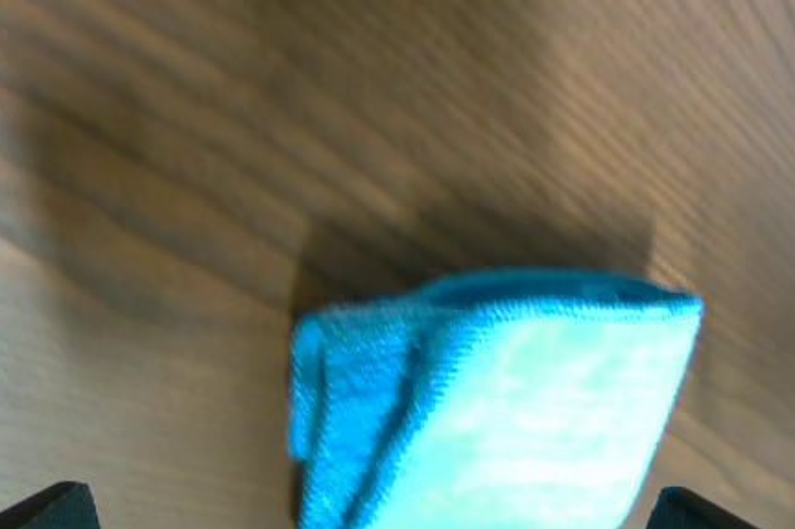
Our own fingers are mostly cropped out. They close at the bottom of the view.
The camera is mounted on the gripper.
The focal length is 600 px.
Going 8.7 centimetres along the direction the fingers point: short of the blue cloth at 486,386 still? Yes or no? No
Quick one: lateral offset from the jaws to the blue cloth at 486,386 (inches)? 1.3 inches to the right, more or less.
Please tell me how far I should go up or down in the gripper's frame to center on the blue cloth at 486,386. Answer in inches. Move 0.8 inches down.
